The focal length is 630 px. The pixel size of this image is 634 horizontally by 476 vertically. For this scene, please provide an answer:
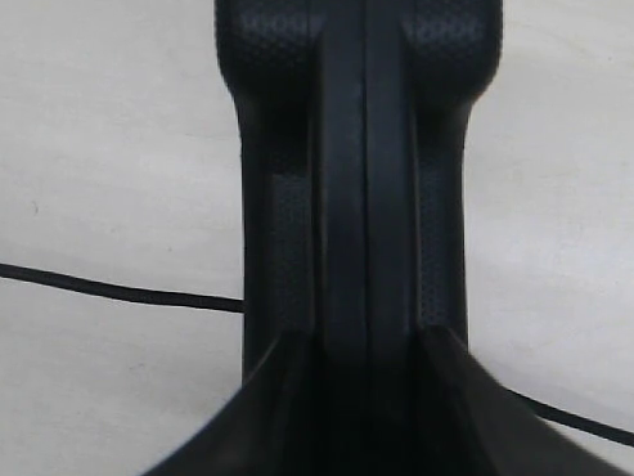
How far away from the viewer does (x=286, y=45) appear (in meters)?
0.113

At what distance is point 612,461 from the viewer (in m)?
0.320

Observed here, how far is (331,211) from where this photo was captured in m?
0.108

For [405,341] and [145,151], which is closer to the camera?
[405,341]

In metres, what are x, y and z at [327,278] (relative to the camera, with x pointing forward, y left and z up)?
(0.108, -0.002, -0.007)

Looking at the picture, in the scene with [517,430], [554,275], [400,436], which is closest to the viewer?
[517,430]

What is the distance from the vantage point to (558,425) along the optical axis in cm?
32.0

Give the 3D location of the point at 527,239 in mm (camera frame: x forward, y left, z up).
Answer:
(327, -110, -1)

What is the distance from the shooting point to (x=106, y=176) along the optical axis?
1.114 feet

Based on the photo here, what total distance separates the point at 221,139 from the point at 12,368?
160 millimetres

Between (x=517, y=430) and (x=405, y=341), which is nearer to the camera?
(x=517, y=430)

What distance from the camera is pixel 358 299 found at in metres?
0.107

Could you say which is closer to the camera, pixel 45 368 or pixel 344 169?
pixel 344 169

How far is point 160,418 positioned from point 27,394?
0.069 metres

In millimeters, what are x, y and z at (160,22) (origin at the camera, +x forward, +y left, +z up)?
(343, 84, 115)

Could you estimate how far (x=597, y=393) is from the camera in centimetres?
32.2

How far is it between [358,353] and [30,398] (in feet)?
0.930

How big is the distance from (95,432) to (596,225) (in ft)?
0.916

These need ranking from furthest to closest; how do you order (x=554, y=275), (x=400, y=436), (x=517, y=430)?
(x=554, y=275), (x=400, y=436), (x=517, y=430)

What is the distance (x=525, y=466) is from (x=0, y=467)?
13.29 inches

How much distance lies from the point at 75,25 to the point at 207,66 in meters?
0.074

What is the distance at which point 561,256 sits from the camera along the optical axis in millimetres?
326

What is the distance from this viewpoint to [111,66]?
34.2cm
